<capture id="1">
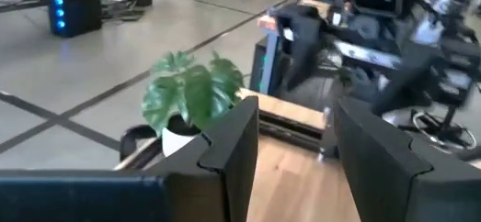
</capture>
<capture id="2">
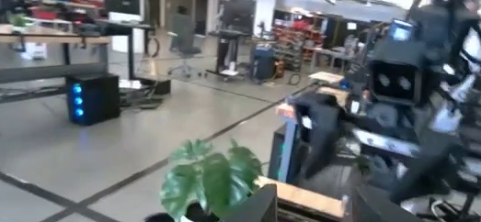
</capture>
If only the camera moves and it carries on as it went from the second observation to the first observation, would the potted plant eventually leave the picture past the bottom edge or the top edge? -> the top edge
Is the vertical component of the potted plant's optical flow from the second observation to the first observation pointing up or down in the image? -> up
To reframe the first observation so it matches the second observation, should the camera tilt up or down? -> up
